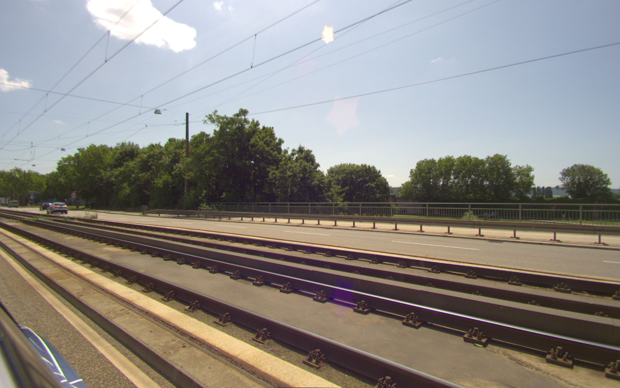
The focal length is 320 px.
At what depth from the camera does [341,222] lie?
18931 mm

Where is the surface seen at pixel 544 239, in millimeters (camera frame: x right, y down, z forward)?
(9669, 1841, 13004)

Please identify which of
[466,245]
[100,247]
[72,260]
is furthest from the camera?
[466,245]

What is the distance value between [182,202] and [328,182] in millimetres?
20533

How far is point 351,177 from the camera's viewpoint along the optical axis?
244ft

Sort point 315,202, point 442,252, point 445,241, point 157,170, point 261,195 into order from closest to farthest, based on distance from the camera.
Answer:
point 442,252 → point 445,241 → point 315,202 → point 261,195 → point 157,170

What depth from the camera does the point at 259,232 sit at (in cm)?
1633

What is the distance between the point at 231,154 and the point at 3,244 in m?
23.6

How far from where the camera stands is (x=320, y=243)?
11.5 m

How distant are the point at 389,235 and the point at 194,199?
27819 millimetres

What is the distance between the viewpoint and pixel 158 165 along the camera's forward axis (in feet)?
159

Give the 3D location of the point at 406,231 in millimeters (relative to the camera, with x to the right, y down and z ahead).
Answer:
(5376, 1959, 17094)

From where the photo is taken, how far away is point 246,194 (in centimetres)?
3761

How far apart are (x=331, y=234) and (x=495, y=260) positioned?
27.1 feet

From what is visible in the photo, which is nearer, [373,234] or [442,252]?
[442,252]

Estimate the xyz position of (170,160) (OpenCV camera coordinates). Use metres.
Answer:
(-20.04, -4.66, 47.89)

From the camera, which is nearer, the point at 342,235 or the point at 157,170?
the point at 342,235

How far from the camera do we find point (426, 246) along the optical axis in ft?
36.8

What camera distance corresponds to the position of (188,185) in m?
39.6

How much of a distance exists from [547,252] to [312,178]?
24425mm

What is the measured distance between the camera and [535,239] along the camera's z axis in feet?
43.4

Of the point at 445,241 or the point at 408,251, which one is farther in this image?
the point at 445,241

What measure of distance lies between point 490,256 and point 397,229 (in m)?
8.61
